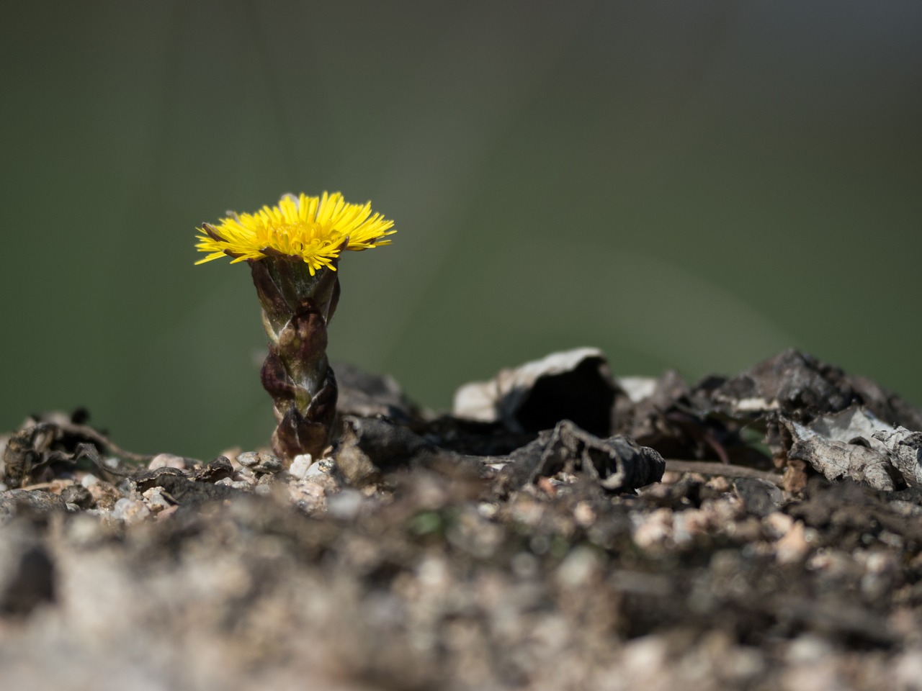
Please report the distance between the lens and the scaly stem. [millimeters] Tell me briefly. 175 millimeters, roughly.
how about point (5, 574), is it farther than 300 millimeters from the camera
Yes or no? No
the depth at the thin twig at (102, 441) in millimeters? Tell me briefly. 202 millimeters from the camera.
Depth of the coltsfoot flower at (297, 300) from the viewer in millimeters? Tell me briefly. 173 millimeters or so.
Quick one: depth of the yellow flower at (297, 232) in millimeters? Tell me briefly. 167 millimeters, roughly.
